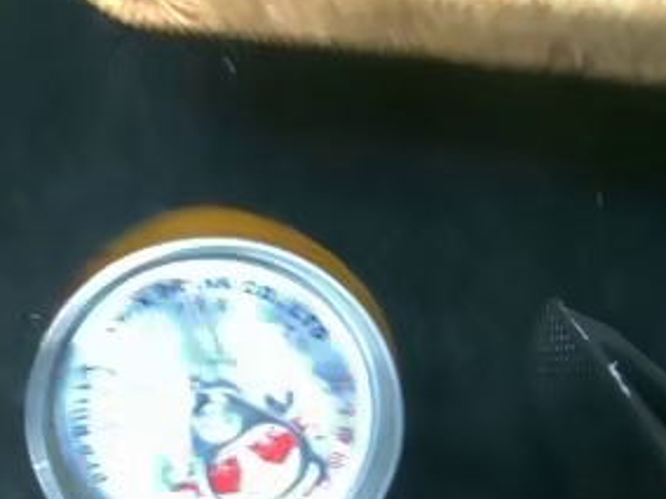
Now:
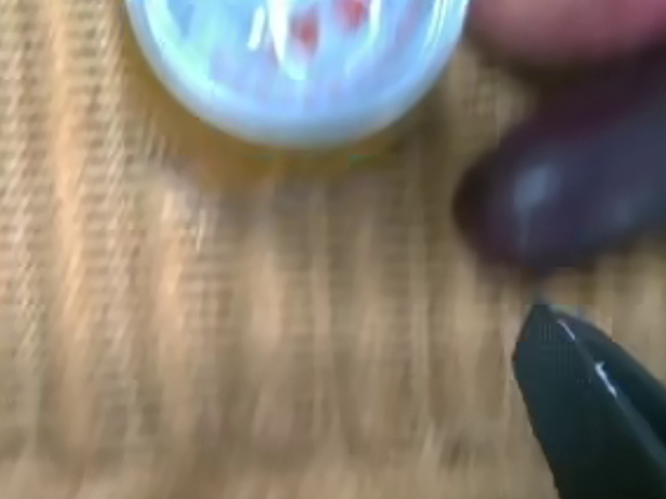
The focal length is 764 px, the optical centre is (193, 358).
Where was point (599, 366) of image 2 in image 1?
on the gripper
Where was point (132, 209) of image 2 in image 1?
out of view
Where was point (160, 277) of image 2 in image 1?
out of view
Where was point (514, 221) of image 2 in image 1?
out of view
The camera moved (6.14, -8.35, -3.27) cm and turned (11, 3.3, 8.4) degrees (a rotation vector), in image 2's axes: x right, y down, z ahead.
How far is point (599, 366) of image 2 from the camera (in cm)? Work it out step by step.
Same point in image 1: it moves with the camera, so can't triangulate
Estimated depth ≈ 10.5 cm
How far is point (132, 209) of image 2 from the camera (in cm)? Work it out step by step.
Same point in image 1: out of view, so can't triangulate
Estimated depth ≈ 22.7 cm
